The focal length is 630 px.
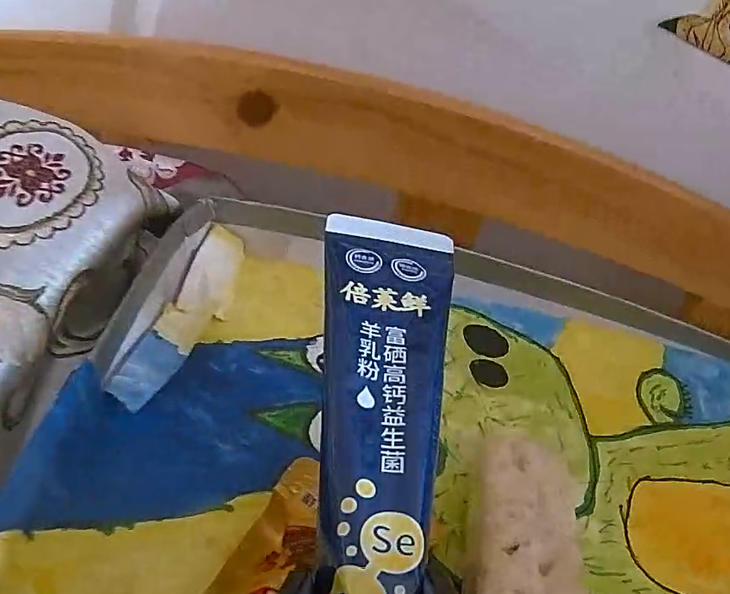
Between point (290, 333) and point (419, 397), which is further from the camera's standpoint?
point (290, 333)

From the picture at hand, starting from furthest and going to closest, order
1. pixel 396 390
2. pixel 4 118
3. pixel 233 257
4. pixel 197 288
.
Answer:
1. pixel 233 257
2. pixel 197 288
3. pixel 4 118
4. pixel 396 390

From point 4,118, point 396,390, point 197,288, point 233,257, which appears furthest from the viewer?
point 233,257

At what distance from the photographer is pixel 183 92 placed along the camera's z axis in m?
0.31

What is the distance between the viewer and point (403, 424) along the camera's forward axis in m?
0.12

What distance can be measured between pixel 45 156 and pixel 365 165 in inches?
6.31

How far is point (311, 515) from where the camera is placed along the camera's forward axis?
21.4 cm

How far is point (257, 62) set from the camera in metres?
0.31

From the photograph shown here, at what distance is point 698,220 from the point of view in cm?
31.9

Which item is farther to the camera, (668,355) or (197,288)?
(668,355)

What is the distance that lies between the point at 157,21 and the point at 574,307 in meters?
0.31

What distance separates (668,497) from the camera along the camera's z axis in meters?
0.27

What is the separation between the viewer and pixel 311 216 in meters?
0.33

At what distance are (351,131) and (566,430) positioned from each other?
0.19m

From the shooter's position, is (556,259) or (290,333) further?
(556,259)

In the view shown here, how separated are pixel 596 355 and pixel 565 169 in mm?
105

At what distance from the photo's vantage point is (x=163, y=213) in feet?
0.97

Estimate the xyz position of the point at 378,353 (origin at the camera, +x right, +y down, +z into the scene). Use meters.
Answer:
(0.003, 0.011, 0.122)

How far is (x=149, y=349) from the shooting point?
25.4cm

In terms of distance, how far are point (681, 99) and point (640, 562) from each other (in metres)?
0.29

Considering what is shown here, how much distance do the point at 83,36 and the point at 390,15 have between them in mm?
176

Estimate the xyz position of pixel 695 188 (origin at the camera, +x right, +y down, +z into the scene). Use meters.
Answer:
(0.221, -0.084, 0.381)

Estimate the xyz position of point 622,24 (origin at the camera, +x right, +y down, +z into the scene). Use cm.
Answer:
(15.6, -17.7, 34.1)
